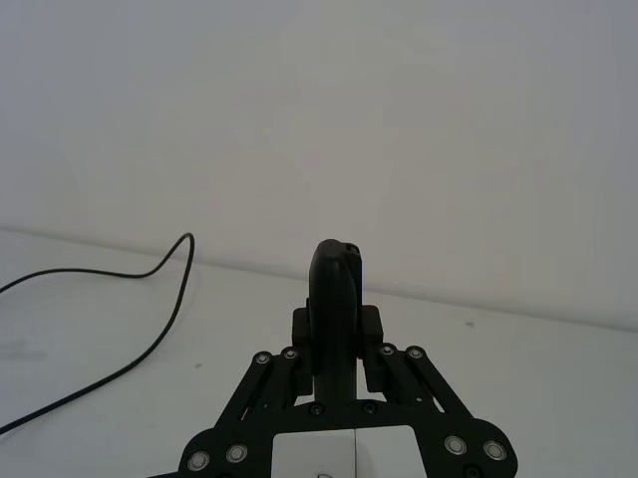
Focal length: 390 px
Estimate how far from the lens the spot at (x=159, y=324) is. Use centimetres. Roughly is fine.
Approximately 37 centimetres.
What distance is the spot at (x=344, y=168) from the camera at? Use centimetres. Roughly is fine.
Approximately 43 centimetres.
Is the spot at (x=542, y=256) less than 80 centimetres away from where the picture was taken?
Yes.
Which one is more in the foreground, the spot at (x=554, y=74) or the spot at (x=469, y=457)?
The spot at (x=469, y=457).
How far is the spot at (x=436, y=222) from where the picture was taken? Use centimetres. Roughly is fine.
Approximately 43 centimetres.
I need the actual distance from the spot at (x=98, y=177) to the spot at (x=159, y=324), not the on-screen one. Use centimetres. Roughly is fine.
Approximately 26 centimetres.
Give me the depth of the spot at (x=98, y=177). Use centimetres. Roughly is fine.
Approximately 52 centimetres.
